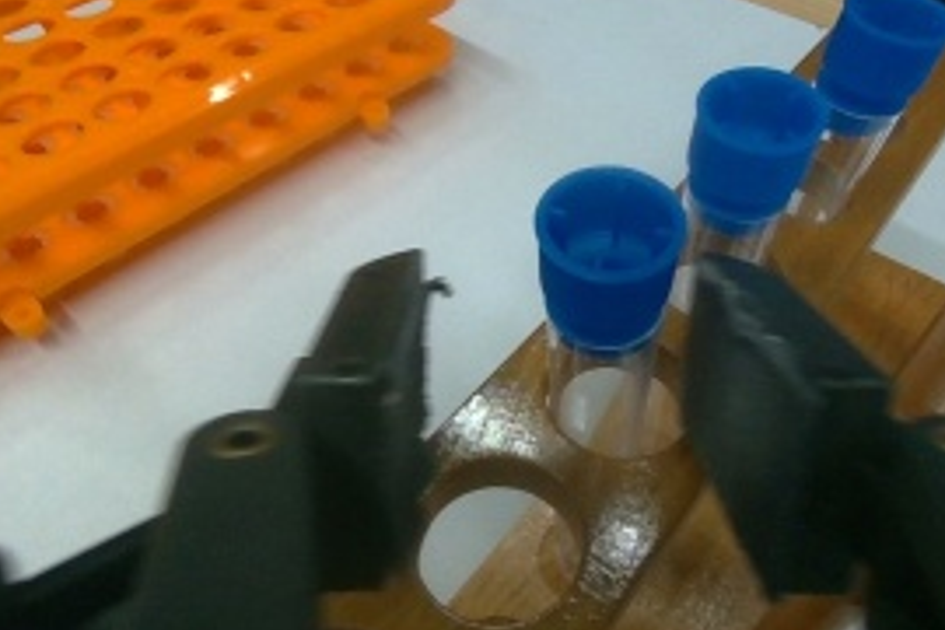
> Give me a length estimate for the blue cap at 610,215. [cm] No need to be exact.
2 cm.
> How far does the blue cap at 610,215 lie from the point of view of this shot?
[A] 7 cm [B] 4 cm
A
